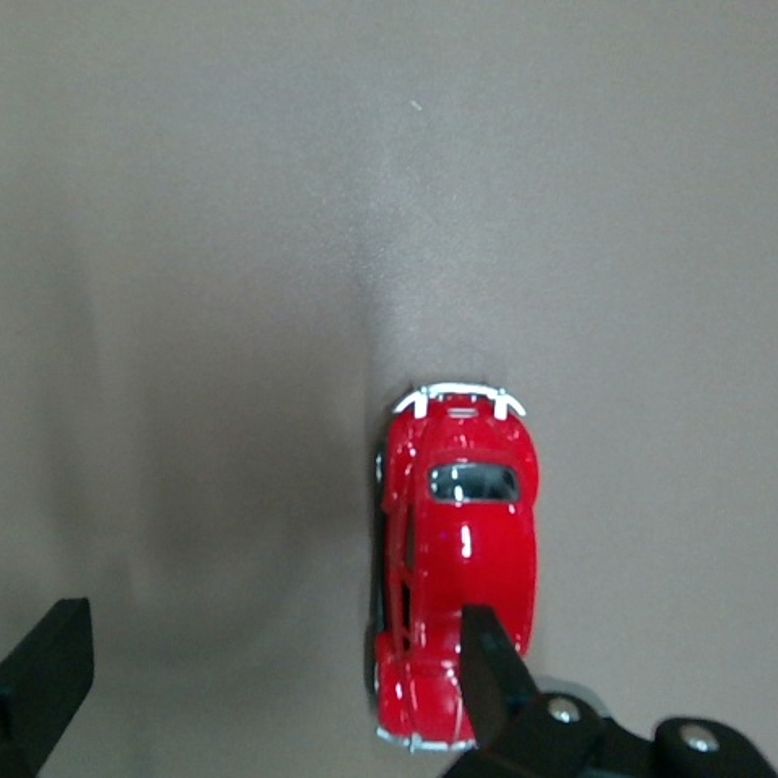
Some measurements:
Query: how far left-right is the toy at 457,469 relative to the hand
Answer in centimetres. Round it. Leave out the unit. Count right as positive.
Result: 5
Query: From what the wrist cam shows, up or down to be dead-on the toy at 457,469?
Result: up
